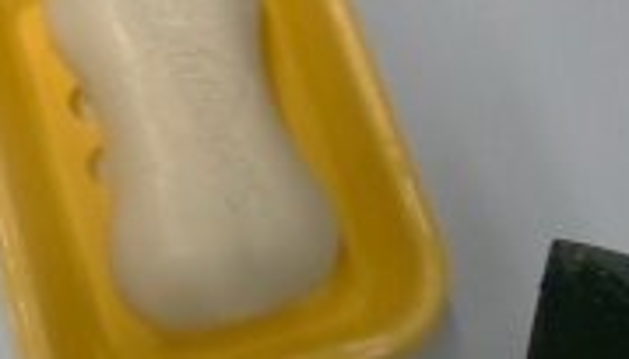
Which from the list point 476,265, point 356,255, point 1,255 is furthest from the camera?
point 476,265

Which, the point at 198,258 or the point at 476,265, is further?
the point at 476,265

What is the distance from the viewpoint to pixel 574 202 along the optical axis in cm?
22.7

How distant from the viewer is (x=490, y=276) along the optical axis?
21.4 cm

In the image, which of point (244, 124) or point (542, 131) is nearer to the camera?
point (244, 124)

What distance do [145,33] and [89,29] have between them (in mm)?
13

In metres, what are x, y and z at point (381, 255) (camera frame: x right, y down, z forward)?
(0.014, 0.017, 0.180)

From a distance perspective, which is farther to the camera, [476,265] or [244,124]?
[476,265]

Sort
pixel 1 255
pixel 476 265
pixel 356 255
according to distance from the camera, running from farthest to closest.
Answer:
pixel 476 265 > pixel 356 255 > pixel 1 255

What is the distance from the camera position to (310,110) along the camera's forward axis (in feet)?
0.634

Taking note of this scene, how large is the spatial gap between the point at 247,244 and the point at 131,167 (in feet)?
0.097

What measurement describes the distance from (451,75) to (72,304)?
0.125 metres

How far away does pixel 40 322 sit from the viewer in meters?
0.146

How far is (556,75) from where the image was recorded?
23.7cm

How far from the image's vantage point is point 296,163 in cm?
16.7

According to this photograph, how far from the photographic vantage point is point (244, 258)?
15.6cm

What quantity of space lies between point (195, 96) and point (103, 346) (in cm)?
6.0

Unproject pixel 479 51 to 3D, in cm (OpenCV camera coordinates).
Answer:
(4.5, -3.6, 23.3)

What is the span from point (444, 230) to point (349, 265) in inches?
1.54

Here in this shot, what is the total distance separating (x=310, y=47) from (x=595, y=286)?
0.113 metres

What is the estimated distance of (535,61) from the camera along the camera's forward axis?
0.237 metres

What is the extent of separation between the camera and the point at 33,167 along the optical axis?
17.0cm

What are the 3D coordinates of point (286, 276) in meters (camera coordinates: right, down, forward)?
(-0.006, 0.020, 0.159)
